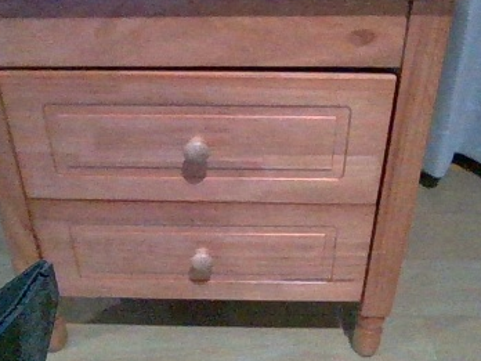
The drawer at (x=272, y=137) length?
approx. 37.8 cm
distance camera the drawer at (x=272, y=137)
approx. 55.6 cm
